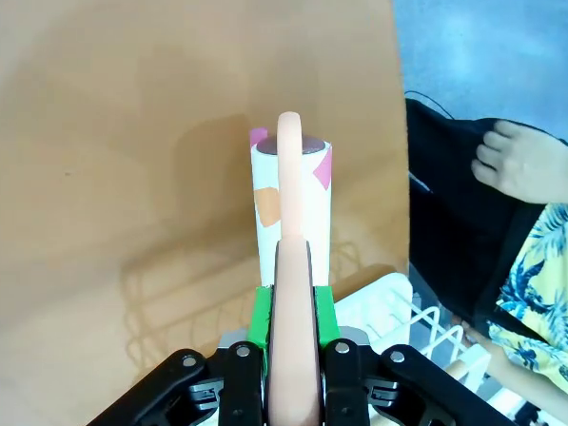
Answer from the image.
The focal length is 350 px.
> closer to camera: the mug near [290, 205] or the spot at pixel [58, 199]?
The mug near [290, 205]
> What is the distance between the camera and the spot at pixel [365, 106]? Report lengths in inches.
About 9.9 in
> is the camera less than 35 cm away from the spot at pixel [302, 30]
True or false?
True
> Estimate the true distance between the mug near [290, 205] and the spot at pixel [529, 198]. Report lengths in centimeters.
About 32.7 cm
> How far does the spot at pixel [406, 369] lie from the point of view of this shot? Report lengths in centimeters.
About 9.3 cm
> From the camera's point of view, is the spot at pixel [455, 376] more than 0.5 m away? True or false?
False
